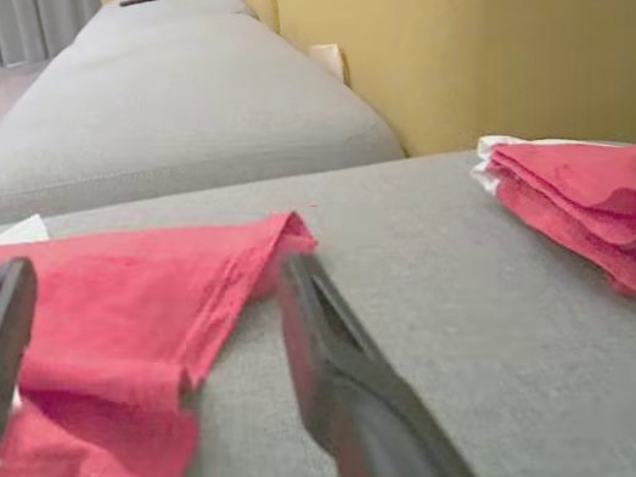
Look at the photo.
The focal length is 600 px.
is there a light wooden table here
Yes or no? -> no
How far is the garment @ [97, 275] from the surface at [407, 343]? (in centimeters) -> roughly 15.7 cm
